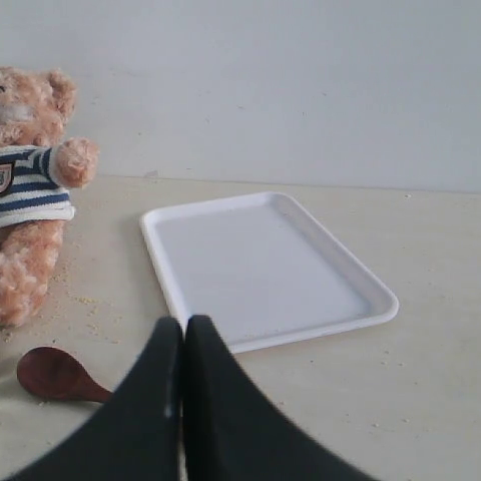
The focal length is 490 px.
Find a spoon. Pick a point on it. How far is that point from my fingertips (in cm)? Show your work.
Where the fingertips would meet: at (184, 350), depth ≈ 12.0 cm
Spoon: at (51, 375), depth ≈ 37.5 cm
Forward = object depth - fingertip depth = 37.5 - 12.0 = 25.5 cm
Right of the fingertips ≈ -10.1 cm
Down from the fingertips ≈ 8.6 cm
Distance = sqrt(forward^2 + right^2 + down^2) = sqrt(25.5^2 + (-10.1)^2 + 8.6^2) = 28.7 cm
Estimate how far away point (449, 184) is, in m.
0.641
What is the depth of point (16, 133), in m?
0.456
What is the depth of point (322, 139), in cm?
64.4
